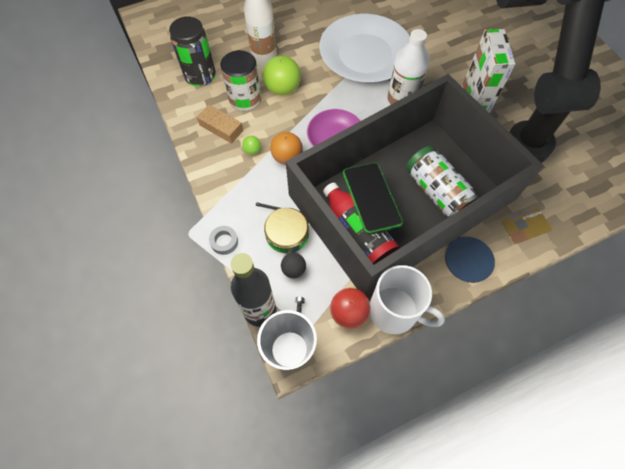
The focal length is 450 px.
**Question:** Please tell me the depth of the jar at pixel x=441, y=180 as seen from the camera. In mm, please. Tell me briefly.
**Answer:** About 847 millimetres from the camera.

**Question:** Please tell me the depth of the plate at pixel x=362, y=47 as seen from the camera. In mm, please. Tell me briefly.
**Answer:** About 1084 millimetres from the camera.

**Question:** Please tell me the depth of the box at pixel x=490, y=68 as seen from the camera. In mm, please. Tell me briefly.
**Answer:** About 844 millimetres from the camera.

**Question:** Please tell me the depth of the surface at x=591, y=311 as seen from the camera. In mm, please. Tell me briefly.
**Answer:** About 1494 millimetres from the camera.

